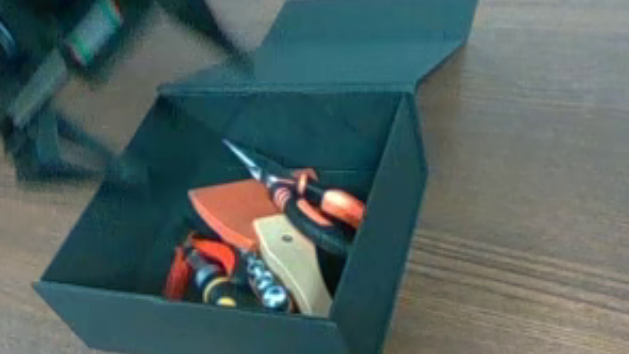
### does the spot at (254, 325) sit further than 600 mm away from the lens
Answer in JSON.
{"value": false}

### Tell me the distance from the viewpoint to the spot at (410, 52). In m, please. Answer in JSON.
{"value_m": 0.624}

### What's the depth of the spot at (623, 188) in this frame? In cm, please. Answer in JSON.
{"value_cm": 45.8}

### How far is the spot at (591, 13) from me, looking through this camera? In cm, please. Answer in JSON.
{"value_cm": 59.7}

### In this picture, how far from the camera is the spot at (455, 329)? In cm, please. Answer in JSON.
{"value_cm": 41.6}

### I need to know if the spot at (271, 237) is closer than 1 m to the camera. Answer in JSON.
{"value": true}

